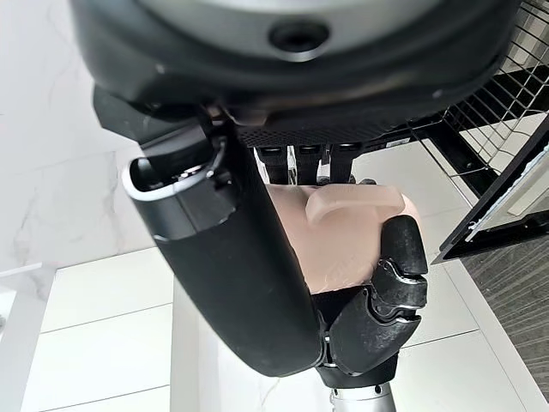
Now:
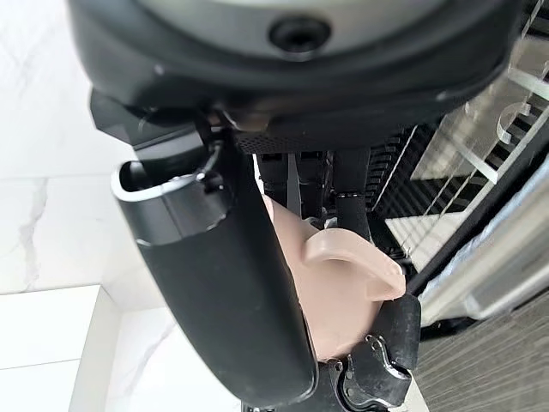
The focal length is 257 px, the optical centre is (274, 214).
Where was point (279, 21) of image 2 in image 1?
on the gripper
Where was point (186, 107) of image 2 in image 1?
on the gripper
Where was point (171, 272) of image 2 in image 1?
on the gripper
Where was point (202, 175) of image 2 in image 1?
moved
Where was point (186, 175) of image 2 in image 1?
moved
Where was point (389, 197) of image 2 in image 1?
[458, 104]
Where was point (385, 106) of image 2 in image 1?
on the gripper
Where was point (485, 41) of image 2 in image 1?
on the gripper
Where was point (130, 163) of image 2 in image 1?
on the gripper
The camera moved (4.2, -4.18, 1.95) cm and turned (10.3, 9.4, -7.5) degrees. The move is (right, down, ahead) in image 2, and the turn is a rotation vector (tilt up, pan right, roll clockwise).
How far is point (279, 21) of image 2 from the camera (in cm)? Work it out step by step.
Match in image 1: it moves with the camera, so can't triangulate
Estimated depth ≈ 4.6 cm
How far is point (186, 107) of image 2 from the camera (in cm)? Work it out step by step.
Match in image 1: it moves with the camera, so can't triangulate
Estimated depth ≈ 6.0 cm
